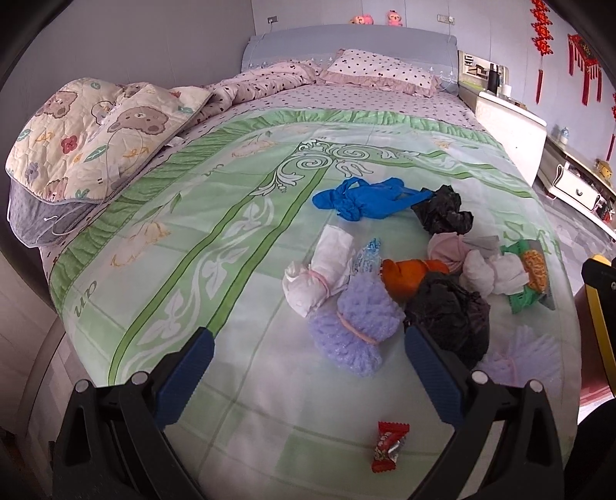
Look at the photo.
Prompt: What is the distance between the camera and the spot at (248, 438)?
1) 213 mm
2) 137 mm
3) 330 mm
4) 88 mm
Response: 2

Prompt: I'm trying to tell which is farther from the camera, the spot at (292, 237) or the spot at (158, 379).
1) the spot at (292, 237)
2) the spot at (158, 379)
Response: 1

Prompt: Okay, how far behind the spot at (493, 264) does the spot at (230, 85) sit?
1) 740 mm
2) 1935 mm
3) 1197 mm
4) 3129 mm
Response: 1

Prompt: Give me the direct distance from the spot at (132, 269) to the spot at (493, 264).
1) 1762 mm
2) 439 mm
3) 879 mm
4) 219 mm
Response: 2

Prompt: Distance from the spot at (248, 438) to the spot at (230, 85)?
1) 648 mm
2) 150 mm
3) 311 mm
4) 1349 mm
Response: 4

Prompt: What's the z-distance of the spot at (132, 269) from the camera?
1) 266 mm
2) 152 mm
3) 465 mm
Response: 1

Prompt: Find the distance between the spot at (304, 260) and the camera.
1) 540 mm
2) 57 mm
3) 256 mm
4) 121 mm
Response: 3

